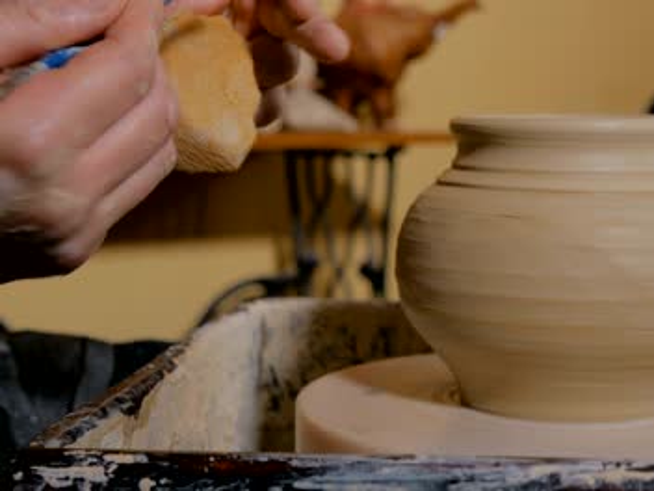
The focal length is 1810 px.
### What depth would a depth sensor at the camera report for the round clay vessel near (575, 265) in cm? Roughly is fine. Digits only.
86

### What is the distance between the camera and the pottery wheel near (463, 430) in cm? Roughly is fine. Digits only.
88

